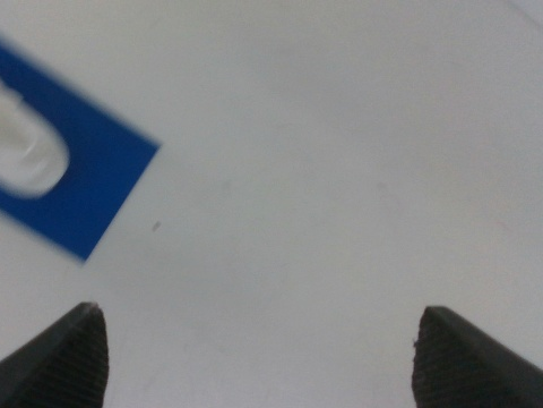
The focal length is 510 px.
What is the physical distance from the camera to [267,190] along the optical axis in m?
0.398

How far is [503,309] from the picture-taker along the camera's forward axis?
0.440 metres

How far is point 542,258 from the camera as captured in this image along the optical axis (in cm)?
46.0

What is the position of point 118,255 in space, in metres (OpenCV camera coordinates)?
(-0.109, 0.037, 0.355)

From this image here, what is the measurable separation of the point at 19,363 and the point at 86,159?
0.297m

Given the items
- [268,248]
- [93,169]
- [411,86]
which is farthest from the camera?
[411,86]

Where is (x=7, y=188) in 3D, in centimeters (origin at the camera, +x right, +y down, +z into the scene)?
(-18.1, -1.1, 33.9)

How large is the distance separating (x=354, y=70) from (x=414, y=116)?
6.4cm

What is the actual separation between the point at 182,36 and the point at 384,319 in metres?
0.271

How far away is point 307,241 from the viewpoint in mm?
400

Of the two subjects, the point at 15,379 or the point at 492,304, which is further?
the point at 492,304

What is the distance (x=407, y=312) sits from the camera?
41.5 cm

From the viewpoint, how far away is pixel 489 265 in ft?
1.456

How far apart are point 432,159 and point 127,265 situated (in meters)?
0.267

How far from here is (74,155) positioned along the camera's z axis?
35.7cm

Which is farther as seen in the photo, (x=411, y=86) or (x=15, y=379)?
(x=411, y=86)

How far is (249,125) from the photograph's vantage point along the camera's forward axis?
403 millimetres

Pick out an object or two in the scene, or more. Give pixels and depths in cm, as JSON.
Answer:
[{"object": "mat", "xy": [94, 170], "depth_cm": 36.0}]
